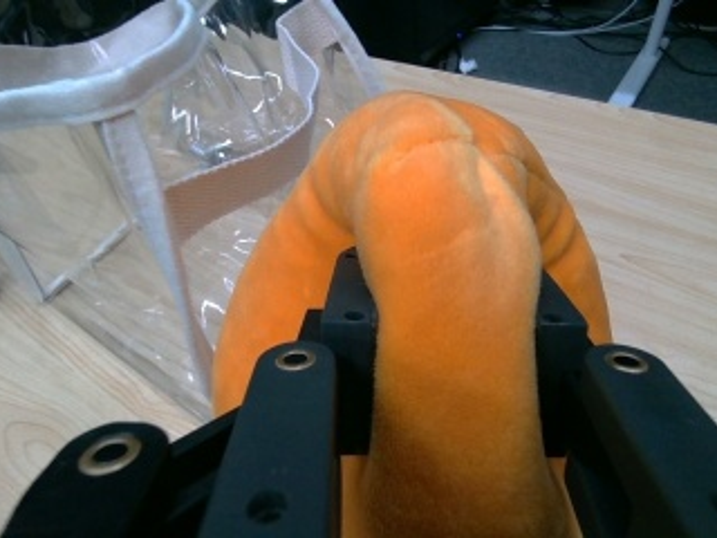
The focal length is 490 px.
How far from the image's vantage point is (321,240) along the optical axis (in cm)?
12.3

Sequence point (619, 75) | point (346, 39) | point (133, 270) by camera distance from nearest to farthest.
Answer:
point (346, 39) < point (133, 270) < point (619, 75)

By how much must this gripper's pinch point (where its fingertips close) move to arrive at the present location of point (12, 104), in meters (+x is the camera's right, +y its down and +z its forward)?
(-0.103, -0.048, 0.016)

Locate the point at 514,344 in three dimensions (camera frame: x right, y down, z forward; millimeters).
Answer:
(23, 11, 72)

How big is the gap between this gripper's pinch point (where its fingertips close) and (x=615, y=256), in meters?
0.251

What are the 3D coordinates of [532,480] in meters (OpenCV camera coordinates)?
(0.025, 0.030, 0.068)

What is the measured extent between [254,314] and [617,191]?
1.029ft

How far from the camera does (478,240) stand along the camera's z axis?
7.3 cm

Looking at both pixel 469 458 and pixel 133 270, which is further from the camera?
pixel 133 270

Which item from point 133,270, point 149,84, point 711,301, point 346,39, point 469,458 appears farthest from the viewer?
point 133,270

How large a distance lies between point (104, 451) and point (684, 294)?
12.64 inches

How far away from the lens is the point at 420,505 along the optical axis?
0.232 feet

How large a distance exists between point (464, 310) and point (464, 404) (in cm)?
1.4

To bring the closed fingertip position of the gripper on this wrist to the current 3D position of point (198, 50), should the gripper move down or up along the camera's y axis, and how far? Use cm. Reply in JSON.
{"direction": "up", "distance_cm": 7.8}

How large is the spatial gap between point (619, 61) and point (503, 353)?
6.180 ft

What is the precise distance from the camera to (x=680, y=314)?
0.906 feet

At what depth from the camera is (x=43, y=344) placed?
0.349 metres

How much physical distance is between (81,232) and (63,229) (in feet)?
0.060

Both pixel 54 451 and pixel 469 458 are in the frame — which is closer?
pixel 469 458

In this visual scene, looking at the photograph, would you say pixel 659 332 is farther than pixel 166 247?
Yes

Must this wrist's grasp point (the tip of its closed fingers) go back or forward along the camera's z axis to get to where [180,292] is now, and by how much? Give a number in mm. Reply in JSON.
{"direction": "forward", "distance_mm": 53}

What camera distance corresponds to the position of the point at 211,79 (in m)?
0.402

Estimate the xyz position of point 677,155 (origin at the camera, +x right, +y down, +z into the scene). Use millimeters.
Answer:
(249, -88, 361)

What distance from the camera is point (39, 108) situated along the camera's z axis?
4.97 inches

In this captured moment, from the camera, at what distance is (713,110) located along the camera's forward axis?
134.7 centimetres

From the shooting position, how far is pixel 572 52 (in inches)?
65.43
